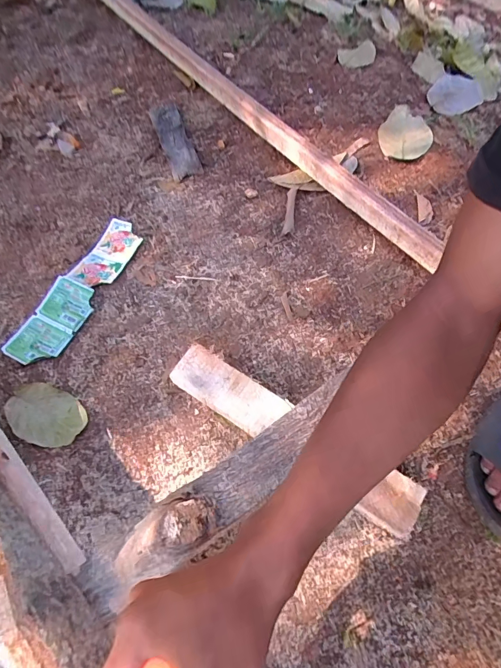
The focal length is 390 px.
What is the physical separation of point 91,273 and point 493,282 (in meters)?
0.543

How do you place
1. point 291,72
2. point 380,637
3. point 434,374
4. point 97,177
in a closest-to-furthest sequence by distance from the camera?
point 434,374, point 380,637, point 97,177, point 291,72

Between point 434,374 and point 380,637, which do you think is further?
point 380,637

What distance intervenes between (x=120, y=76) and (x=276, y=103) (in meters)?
0.373

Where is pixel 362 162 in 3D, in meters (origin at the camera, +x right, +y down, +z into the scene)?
(0.209, -0.320, 0.734)

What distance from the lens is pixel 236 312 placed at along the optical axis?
0.576 metres

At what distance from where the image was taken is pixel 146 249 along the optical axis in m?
0.638

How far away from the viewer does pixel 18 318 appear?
583 millimetres

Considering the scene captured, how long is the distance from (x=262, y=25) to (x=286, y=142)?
58.5cm

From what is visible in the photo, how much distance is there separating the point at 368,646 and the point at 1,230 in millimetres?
779

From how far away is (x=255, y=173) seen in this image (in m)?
0.722

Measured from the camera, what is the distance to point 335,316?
576 mm

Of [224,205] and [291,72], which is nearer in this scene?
[224,205]

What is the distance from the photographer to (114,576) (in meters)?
0.362

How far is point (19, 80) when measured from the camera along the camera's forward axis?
0.859 metres

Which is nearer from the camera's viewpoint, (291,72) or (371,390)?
(371,390)

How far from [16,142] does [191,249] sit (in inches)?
18.15

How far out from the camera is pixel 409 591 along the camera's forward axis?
41.7 cm

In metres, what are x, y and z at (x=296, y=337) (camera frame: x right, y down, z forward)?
(0.066, 0.006, 0.558)

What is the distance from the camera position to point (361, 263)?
62.0cm

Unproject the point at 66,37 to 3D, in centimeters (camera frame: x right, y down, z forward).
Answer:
(-45.6, -73.1, 97.2)

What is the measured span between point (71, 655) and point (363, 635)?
0.908 ft

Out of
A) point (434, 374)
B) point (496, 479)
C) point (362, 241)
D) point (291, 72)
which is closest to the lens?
point (434, 374)
